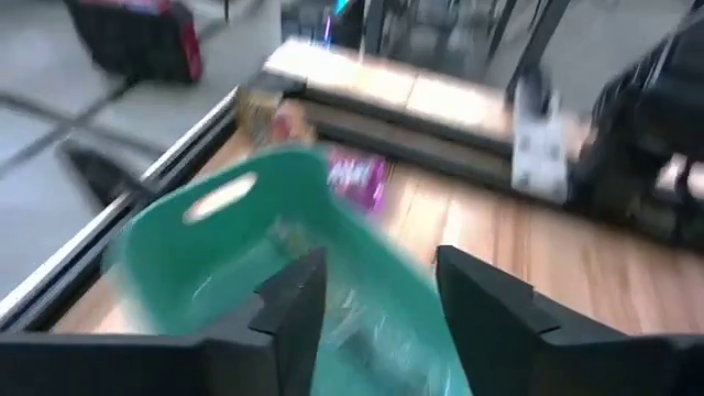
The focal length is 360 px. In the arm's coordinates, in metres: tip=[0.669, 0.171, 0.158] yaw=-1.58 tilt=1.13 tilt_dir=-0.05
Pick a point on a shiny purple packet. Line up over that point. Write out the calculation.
Shiny purple packet: at (355, 175)
Spot straight below the gripper: below the image
Error right in the image ≈ 0.000 m
Error up in the image ≈ 0.191 m
Image right, in the arm's axes = (cos(yaw), sin(yaw)) = (cos(-1.58), sin(-1.58)) = (-0.009, -1.000)
Image up, in the arm's axes = (-sin(yaw), cos(yaw)) = (1.000, -0.009)
Move = error right × image right + error up × image up = 0.000 × (-0.009, -1.000) + 0.191 × (1.000, -0.009) = (0.191, -0.002) m
Target = tip + move = (0.669, 0.171) + (0.191, -0.002) = (0.860, 0.169) m
Distance to move = √(0.191² + (-0.002)²) = 0.191 m
Lined up before the move (within 0.02 m)? 0.191 ≥ 0.02, so no
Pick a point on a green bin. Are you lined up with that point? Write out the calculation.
Green bin: at (194, 264)
Spot straight below the gripper: below the image
Error right in the image ≈ -0.115 m
Error up in the image ≈ 0.081 m
Image right, in the arm's axes = (cos(yaw), sin(yaw)) = (cos(-1.58), sin(-1.58)) = (-0.009, -1.000)
Image up, in the arm's axes = (-sin(yaw), cos(yaw)) = (1.000, -0.009)
Move = error right × image right + error up × image up = -0.115 × (-0.009, -1.000) + 0.081 × (1.000, -0.009) = (0.082, 0.114) m
Target = tip + move = (0.669, 0.171) + (0.082, 0.114) = (0.751, 0.285) m
Distance to move = √(0.082² + 0.114²) = 0.140 m
Lined up (within 0.02 m)? 0.140 ≥ 0.02, so no
